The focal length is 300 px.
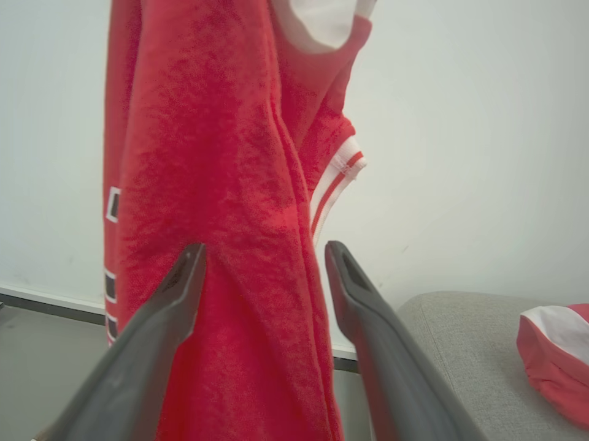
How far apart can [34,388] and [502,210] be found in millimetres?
986

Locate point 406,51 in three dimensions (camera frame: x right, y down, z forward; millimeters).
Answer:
(172, -261, 487)

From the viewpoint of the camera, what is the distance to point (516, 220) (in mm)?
542

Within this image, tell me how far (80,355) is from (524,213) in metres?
0.975

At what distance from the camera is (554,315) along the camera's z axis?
0.899 ft

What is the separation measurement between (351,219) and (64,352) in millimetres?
734

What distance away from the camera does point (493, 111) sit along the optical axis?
497 millimetres

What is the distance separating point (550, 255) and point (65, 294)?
1.086 metres

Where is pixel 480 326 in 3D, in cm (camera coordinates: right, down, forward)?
(24.4, 14.0, 39.3)

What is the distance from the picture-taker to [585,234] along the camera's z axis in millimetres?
532

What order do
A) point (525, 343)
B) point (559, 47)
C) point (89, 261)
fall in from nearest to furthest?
point (525, 343) < point (559, 47) < point (89, 261)

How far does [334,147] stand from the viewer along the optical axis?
0.420ft

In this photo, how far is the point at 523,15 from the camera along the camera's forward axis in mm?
452

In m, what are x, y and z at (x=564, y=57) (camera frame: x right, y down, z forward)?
(0.397, -0.241, 0.460)

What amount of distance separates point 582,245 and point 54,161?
1046 mm

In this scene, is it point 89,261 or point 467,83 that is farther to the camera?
point 89,261

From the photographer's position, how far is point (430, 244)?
1.888 ft

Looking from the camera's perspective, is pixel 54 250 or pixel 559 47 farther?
pixel 54 250

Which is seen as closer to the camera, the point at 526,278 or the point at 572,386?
the point at 572,386

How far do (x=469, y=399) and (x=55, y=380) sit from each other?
77.3 centimetres

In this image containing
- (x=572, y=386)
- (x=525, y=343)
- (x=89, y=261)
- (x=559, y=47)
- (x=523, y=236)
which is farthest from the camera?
(x=89, y=261)

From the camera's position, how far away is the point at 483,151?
0.516m

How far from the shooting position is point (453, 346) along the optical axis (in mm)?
373
